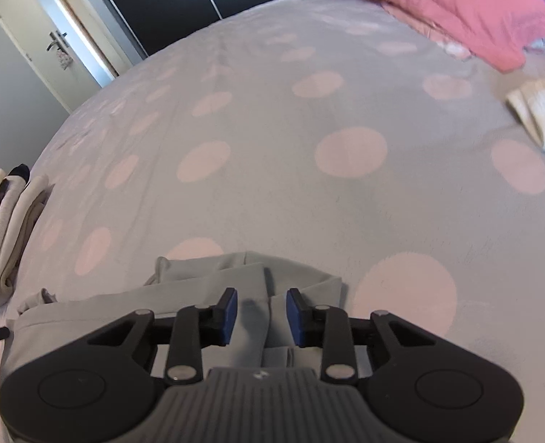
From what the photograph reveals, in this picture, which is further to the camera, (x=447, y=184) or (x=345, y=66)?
(x=345, y=66)

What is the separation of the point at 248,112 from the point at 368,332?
1.052ft

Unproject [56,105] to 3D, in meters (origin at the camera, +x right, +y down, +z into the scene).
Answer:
(-1.938, -1.079, 1.689)

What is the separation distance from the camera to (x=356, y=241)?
0.188 meters

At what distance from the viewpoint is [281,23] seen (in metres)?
0.595

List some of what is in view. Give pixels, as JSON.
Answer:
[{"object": "door", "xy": [50, 48]}]

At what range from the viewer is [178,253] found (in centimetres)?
23.8

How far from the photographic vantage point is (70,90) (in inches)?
62.84

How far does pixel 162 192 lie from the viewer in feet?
0.990

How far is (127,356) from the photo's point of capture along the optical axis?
5.6cm

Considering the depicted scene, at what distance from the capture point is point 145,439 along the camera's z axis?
0.033 meters

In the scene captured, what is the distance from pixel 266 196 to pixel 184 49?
86.9cm

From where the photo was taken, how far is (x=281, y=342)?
0.144 meters

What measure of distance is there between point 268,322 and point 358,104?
0.833 ft

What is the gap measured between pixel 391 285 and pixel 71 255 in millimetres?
390

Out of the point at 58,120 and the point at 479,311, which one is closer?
the point at 479,311

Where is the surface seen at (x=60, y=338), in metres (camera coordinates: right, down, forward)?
(-0.233, 0.127, 0.208)

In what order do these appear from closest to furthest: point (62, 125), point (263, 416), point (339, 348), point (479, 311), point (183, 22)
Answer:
point (263, 416), point (339, 348), point (479, 311), point (62, 125), point (183, 22)
